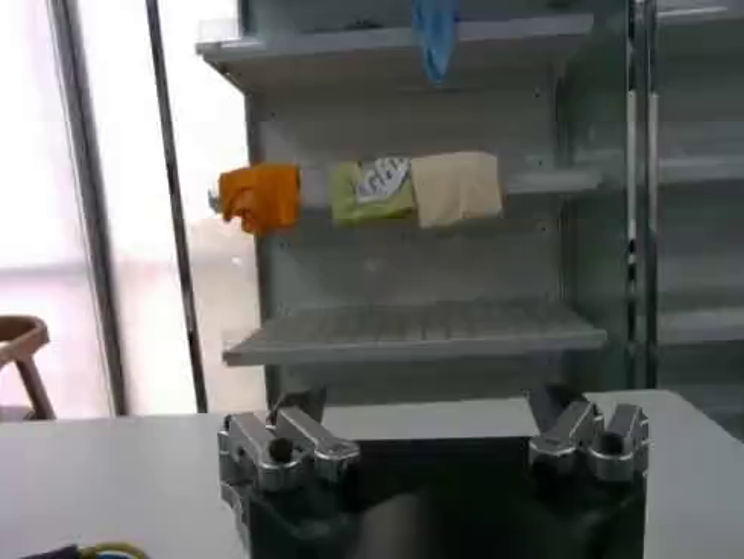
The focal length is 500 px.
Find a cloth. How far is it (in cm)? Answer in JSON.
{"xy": [453, 176], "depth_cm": 111.1}
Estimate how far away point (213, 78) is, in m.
1.657
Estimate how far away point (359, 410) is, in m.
0.632
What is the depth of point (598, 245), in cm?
126.0
